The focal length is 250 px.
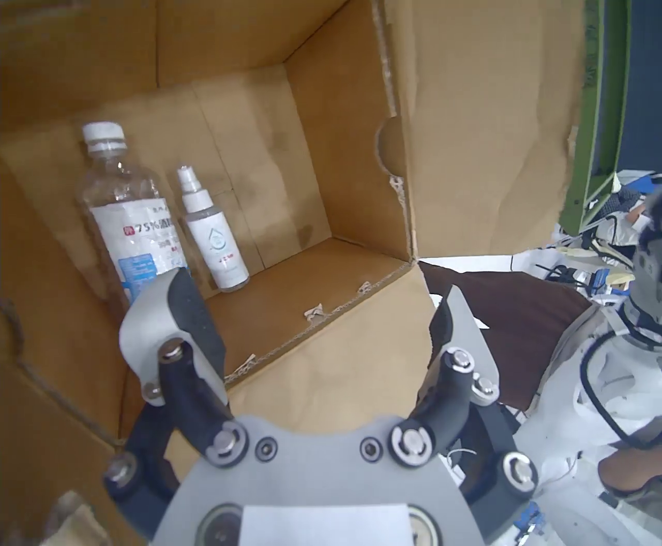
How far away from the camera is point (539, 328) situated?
0.633 metres

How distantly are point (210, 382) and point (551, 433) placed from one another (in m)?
0.528

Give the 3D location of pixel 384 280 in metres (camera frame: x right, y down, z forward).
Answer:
(0.060, 0.005, 0.241)

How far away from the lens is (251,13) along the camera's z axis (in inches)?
6.54

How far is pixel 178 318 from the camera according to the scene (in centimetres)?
8.5

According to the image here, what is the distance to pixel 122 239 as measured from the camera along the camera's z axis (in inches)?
8.04

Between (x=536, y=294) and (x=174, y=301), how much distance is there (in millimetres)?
883

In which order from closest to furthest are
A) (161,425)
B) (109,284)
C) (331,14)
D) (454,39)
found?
(161,425) → (454,39) → (331,14) → (109,284)

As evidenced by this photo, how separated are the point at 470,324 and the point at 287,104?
0.322 m

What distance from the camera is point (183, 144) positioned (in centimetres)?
25.6

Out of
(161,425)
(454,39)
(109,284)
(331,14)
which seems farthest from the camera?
(109,284)

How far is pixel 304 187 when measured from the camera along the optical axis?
0.344m

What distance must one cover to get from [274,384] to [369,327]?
9.7 centimetres

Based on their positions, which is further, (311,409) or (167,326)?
(311,409)

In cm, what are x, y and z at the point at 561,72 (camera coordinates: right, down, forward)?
(15.6, -13.2, 14.1)

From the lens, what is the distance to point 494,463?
0.210 ft

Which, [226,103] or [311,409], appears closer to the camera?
[311,409]

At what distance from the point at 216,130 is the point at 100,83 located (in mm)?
110

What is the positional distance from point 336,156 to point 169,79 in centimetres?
18.1

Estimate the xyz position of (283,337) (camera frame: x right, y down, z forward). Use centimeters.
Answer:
(-3.2, 5.2, 20.9)

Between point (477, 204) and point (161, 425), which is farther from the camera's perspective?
point (477, 204)

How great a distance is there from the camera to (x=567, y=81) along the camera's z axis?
0.468 feet

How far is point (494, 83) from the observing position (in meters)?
0.164
